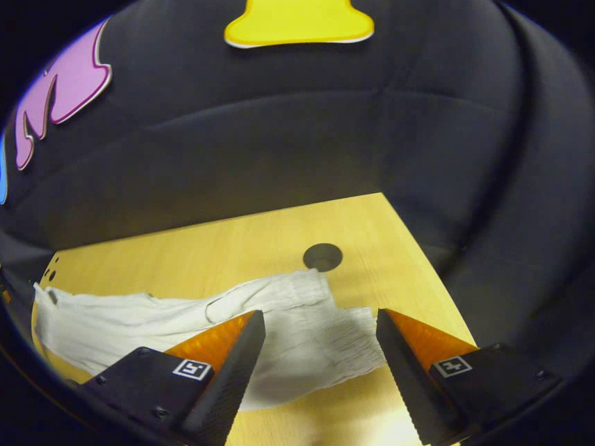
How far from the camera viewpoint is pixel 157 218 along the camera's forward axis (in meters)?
0.397

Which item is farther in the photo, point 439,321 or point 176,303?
point 176,303

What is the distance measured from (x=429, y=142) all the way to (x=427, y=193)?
0.149 metres

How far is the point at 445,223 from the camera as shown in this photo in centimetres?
44.9

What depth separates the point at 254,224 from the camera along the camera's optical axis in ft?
1.403

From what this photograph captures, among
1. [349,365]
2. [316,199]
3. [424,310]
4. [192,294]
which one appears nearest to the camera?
[349,365]

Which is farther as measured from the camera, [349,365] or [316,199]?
[316,199]

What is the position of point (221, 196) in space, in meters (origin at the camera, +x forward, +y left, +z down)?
(0.388, 0.140, -0.053)

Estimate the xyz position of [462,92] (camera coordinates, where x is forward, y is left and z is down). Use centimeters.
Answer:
(22.0, -25.7, -24.0)

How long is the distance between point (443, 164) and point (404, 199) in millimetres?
121

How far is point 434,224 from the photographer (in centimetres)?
46.5

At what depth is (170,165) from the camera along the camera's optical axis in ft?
1.016

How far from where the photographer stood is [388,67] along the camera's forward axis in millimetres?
207

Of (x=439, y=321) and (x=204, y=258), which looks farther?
(x=204, y=258)

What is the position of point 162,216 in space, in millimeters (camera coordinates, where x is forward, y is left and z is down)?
(396, 278, -14)

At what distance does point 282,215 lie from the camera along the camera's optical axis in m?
0.442

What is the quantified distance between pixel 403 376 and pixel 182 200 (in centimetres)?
42.3

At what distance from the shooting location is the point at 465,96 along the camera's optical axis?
0.741 feet

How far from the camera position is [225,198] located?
393 millimetres

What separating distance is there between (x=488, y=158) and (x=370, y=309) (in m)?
0.433

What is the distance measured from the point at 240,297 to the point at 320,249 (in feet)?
0.515

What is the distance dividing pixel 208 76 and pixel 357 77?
0.632ft

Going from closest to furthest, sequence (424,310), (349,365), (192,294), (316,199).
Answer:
1. (349,365)
2. (424,310)
3. (192,294)
4. (316,199)
